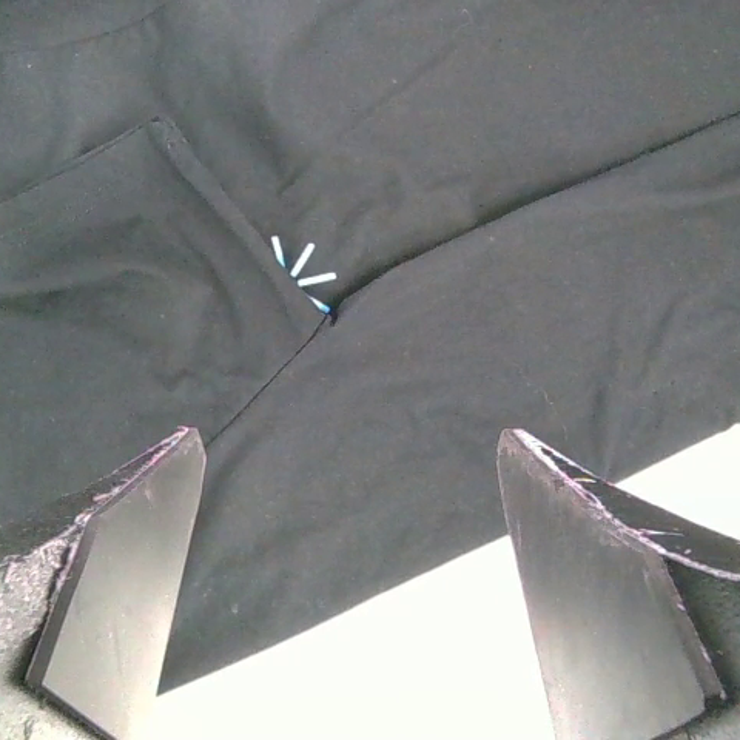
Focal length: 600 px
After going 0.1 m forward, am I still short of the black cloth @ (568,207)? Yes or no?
yes
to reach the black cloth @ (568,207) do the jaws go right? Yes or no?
yes
